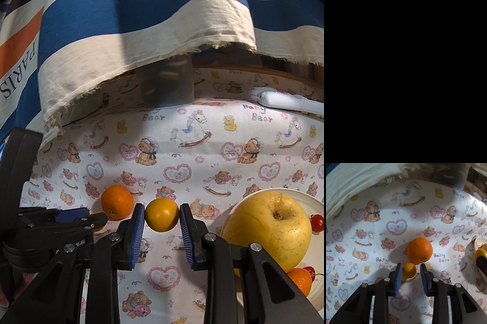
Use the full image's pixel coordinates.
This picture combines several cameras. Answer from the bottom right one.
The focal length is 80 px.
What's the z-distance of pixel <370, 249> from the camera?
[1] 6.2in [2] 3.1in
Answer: [1]
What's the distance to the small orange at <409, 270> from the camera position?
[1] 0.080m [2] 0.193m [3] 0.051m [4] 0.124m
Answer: [4]
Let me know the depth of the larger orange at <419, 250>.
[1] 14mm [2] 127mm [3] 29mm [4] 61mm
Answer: [2]
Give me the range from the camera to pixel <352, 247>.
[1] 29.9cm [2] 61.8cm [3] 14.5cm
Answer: [3]
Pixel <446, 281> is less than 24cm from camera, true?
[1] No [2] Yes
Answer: [2]
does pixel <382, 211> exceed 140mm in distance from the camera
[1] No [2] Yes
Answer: [1]
